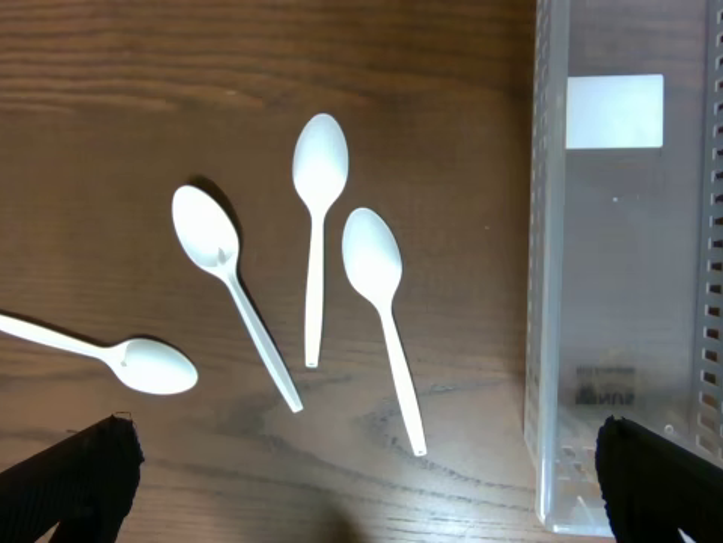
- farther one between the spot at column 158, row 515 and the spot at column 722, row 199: the spot at column 158, row 515
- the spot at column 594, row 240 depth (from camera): 31 centimetres
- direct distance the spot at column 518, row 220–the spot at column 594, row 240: 5 centimetres
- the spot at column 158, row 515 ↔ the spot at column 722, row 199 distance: 43 centimetres
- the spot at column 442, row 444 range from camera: 33 centimetres
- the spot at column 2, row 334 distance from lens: 36 centimetres
